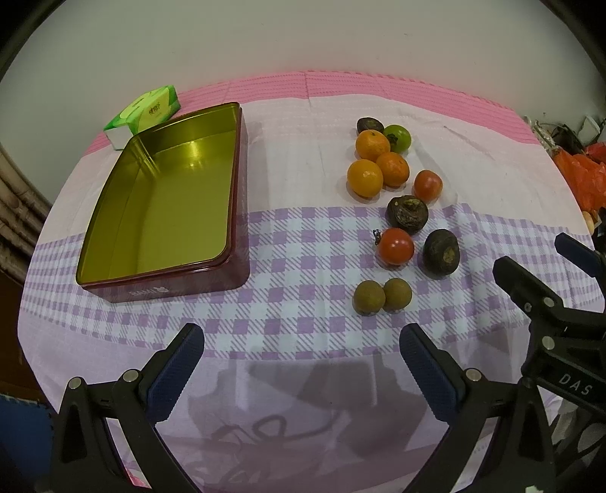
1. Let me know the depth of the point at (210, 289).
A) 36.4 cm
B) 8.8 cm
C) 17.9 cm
C
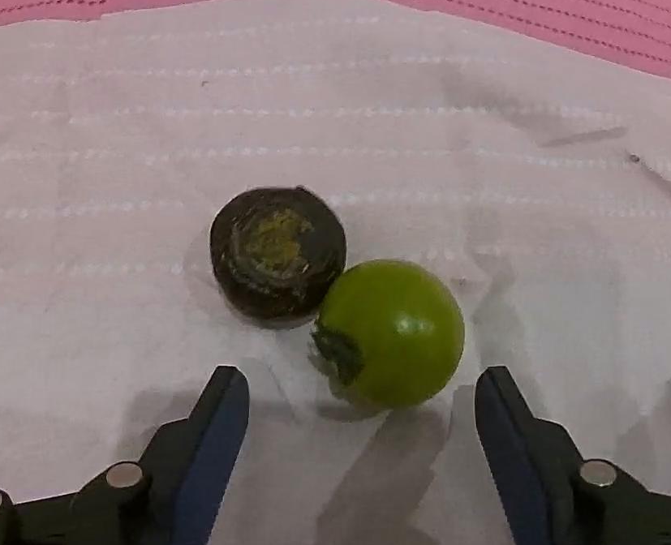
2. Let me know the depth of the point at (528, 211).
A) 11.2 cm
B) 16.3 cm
B
